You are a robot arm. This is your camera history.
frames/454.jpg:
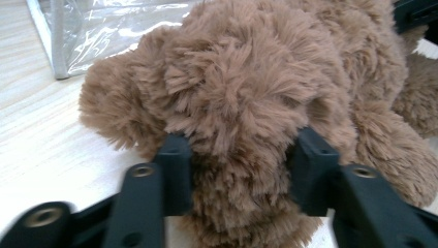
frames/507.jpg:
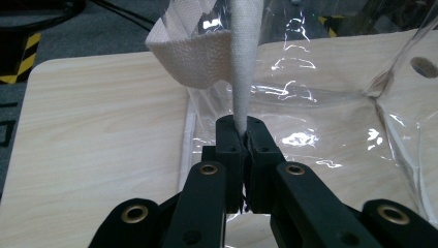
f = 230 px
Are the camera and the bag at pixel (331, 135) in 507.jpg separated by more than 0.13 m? yes
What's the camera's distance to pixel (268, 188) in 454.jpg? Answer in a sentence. The depth is 0.089 m.
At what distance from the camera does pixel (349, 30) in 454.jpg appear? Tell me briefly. Looks like 0.140 m.
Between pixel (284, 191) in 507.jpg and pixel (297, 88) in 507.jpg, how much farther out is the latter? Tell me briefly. Around 0.232 m deeper.
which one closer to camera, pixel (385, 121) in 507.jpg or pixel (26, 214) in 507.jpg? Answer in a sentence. The nearer one is pixel (26, 214) in 507.jpg.
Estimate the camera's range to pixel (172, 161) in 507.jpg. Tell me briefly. About 0.222 m from the camera.
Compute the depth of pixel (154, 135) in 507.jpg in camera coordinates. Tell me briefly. Somewhere near 0.235 m.
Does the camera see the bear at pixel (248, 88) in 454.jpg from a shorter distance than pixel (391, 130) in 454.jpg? yes
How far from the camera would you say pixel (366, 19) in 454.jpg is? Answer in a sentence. That's 0.143 m.
